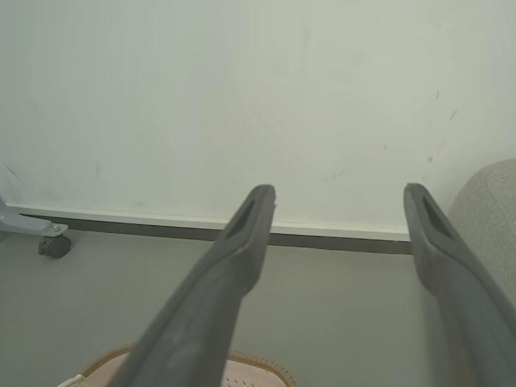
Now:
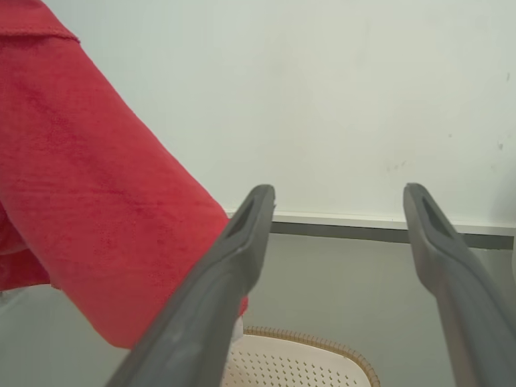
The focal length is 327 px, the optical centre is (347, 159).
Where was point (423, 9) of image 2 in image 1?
[359, 23]
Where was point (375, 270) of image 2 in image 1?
[309, 278]
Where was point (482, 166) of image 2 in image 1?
[413, 177]
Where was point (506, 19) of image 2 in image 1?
[437, 39]
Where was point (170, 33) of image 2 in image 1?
[94, 26]
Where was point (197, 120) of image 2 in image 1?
[123, 120]
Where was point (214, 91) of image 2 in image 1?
[142, 91]
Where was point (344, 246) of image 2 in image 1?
[280, 254]
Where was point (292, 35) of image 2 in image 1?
[228, 38]
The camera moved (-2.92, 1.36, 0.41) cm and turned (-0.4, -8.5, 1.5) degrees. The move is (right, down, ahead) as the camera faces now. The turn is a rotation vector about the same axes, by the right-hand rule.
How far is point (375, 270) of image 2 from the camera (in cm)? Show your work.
Same point in image 1: (309, 278)
Lens distortion: small
With the camera's turn undone = (309, 278) rotated by (0.4, 8.5, -1.5) degrees = (361, 275)
Disparity in x = 361 - 375 = -14 px
Pixels from centre = 361 - 347 = 14 px
Depth = (focal length * move right - pixels from centre * move ahead) / disparity = (327 * (-2.92) - 14 * 0.41) / (-14) = (-954.84 - 5.74) / (-14) = -960.58 / (-14) = 68.6 cm
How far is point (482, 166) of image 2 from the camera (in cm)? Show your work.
Same point in image 1: (413, 177)
Lens distortion: small
With the camera's turn undone = (413, 177) rotated by (0.4, 8.5, -1.5) degrees = (466, 173)
Disparity in x = 466 - 482 = -16 px
Pixels from centre = 466 - 347 = 119 px
Depth = (focal length * move right - pixels from centre * move ahead) / disparity = (327 * (-2.92) - 119 * 0.41) / (-16) = (-954.84 - 48.79) / (-16) = -1003.63 / (-16) = 62.7 cm
